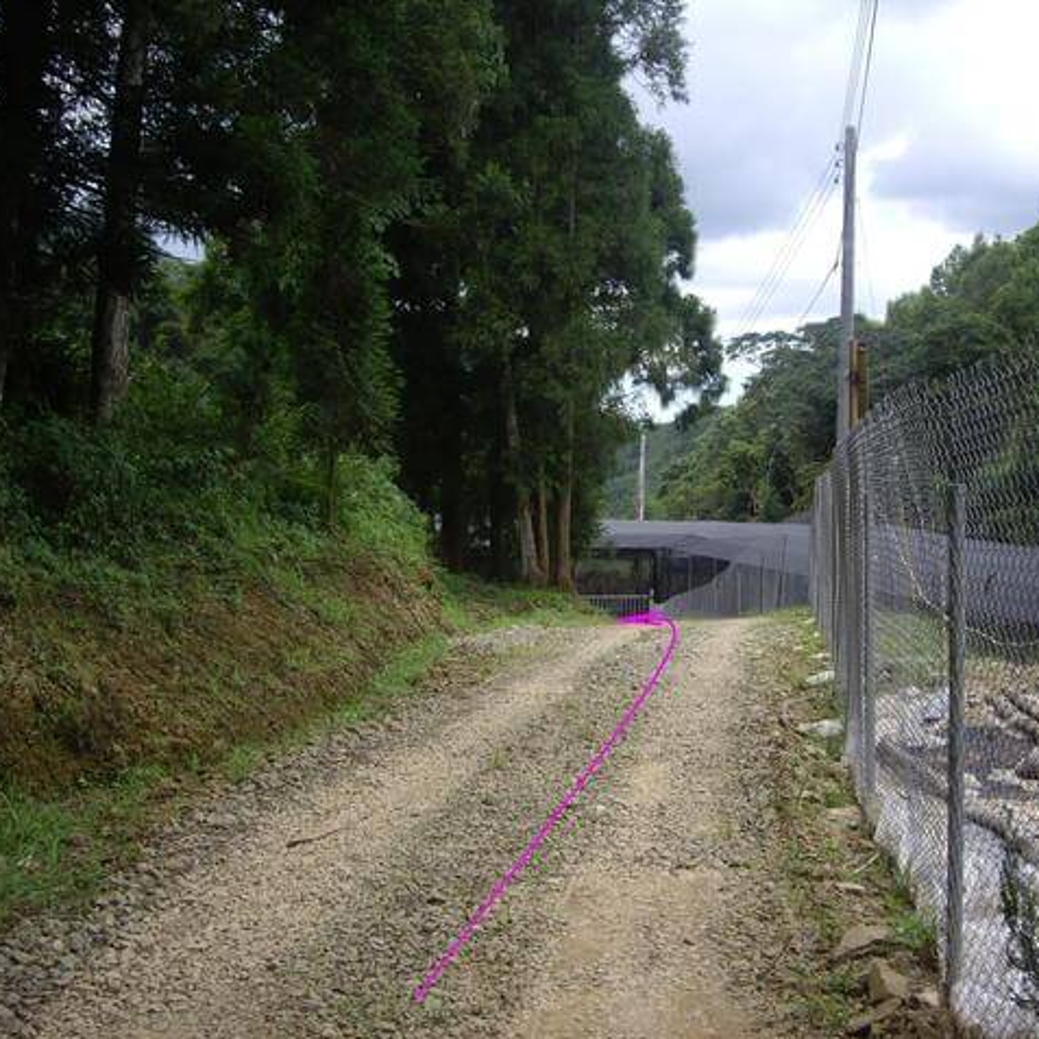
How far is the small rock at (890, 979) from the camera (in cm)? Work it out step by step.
Opposite edges: (865, 981), (908, 981)
True size ≈ 14.1 cm
Size in pixels = 908 − 865 = 43 px
Focal length ≈ 1120 px
Distance from the camera = focal length × true size / size in pixels = 1120 × 14.1 / 43 = 367.3 cm
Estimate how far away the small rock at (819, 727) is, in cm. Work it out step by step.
Opposite edges: (797, 731), (842, 726)
True size ≈ 31.0 cm
Size in pixels = √((842 − 797)² + (731 − 726)²) = 45 px
Distance from the camera = focal length × true size / size in pixels = 1120 × 31.0 / 45 = 771.6 cm
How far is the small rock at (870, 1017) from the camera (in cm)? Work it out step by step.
Opposite edges: (846, 1033), (903, 1002)
True size ≈ 20.6 cm
Size in pixels = √((903 − 846)² + (1033 − 1002)²) = 65 px
Distance from the camera = focal length × true size / size in pixels = 1120 × 20.6 / 65 = 355.0 cm
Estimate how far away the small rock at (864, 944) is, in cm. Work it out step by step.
Opposite edges: (830, 956), (891, 932)
True size ≈ 23.8 cm
Size in pixels = √((891 − 830)² + (956 − 932)²) = 66 px
Distance from the camera = focal length × true size / size in pixels = 1120 × 23.8 / 66 = 403.9 cm
